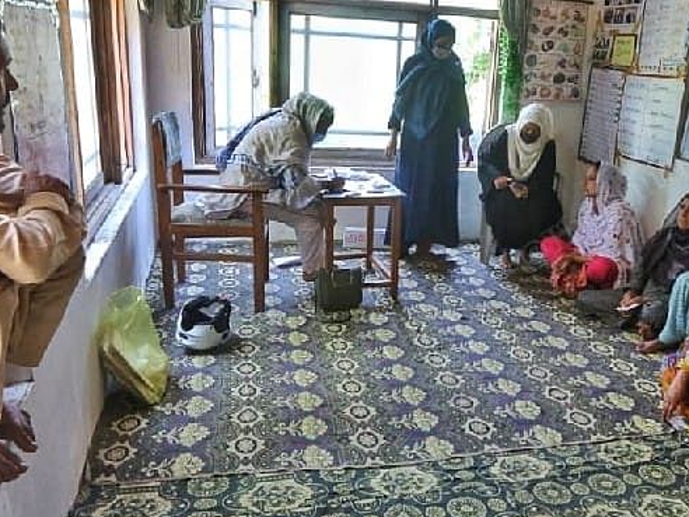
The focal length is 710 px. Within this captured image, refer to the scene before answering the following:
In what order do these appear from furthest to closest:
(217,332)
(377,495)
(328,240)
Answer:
(328,240) → (217,332) → (377,495)

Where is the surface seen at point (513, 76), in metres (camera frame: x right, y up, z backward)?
(1.15, 1.24, -4.77)

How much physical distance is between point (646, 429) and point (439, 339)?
1.09 meters

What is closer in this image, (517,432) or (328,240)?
(517,432)

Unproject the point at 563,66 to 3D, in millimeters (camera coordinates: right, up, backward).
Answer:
(1518, 1331, -4800)

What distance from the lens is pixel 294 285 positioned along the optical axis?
405 centimetres

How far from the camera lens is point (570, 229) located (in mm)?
4982

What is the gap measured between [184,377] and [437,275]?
5.95 ft

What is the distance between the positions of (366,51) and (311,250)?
169 cm

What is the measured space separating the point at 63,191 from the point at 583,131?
13.8 feet

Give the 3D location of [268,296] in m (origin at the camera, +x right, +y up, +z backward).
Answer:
(-0.38, -0.20, -3.87)

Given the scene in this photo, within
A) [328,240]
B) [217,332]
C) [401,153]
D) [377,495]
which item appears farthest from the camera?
[401,153]

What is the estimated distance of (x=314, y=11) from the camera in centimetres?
466

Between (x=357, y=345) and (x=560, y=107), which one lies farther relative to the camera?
(x=560, y=107)

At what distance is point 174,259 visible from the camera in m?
3.72

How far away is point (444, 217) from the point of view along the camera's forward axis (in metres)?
4.57

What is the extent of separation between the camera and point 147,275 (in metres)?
4.14

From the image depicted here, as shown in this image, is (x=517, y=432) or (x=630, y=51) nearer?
(x=517, y=432)

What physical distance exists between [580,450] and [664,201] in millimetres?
2102

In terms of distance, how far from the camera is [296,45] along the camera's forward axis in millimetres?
4734

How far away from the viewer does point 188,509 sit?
2137 mm

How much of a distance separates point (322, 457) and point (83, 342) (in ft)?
2.79

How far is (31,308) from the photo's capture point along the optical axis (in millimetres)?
1429
